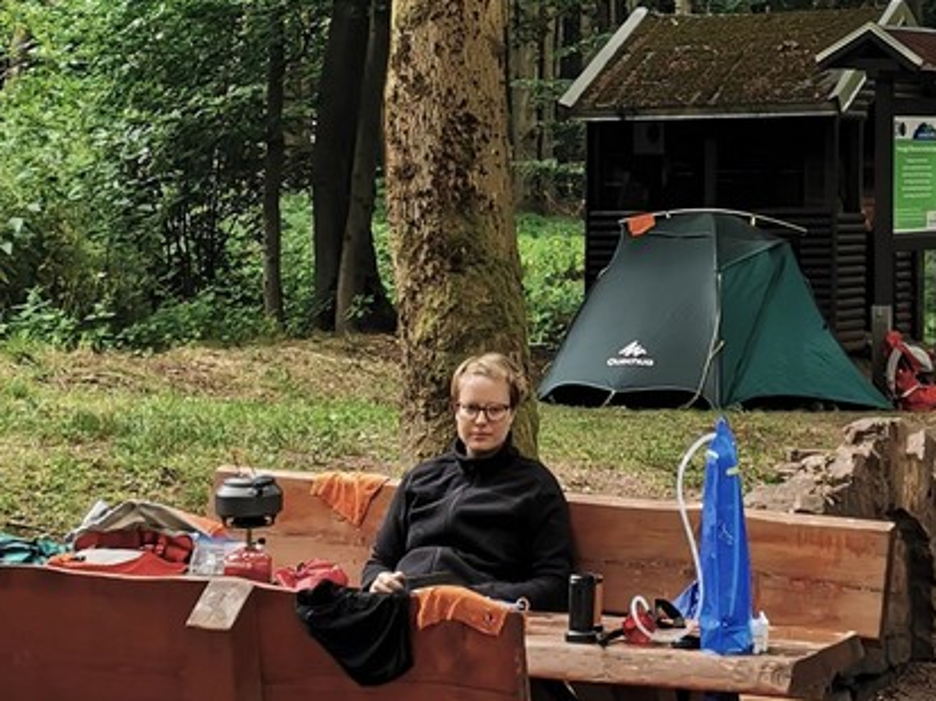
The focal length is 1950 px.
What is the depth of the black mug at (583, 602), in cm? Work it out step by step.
Opposite edges: (584, 572), (583, 642)
Actual size: about 15.6 cm
Size in the image = sqrt((584 - 583)^2 + (642 - 572)^2) = 70 px
Depth = focal length * actual size / size in the image = 1950 * 15.6 / 70 = 434.6 cm
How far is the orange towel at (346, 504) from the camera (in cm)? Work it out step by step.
Opposite edges: (313, 477), (369, 517)
Actual size: about 20.3 cm
Size in the image = sqrt((369 - 313)^2 + (517 - 477)^2) = 69 px
Depth = focal length * actual size / size in the image = 1950 * 20.3 / 69 = 573.7 cm
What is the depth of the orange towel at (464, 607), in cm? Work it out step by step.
Opposite edges: (415, 604), (518, 610)
Actual size: about 18.7 cm
Size in the image = sqrt((518 - 415)^2 + (610 - 604)^2) = 103 px
Depth = focal length * actual size / size in the image = 1950 * 18.7 / 103 = 354.0 cm
